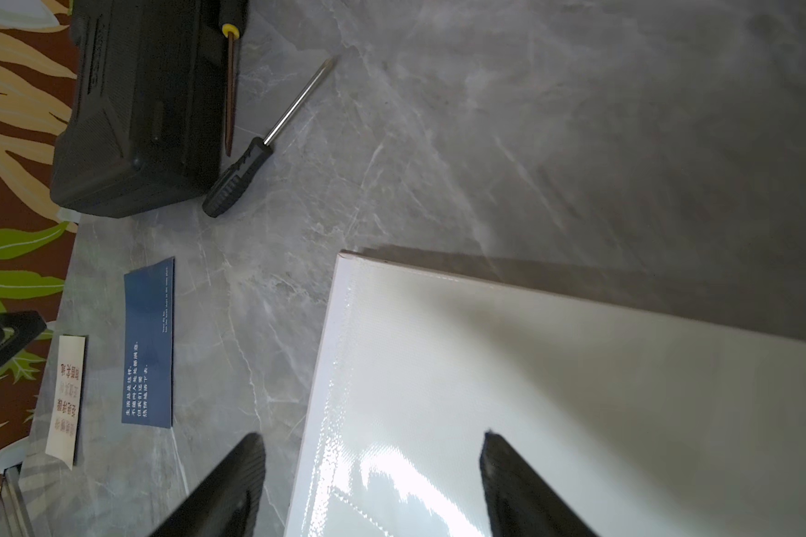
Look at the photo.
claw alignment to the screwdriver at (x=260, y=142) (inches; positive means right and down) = (-3.3, -2.6)
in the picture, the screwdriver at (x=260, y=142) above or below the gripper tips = above
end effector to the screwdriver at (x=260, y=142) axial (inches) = 7.1
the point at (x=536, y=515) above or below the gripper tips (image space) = below
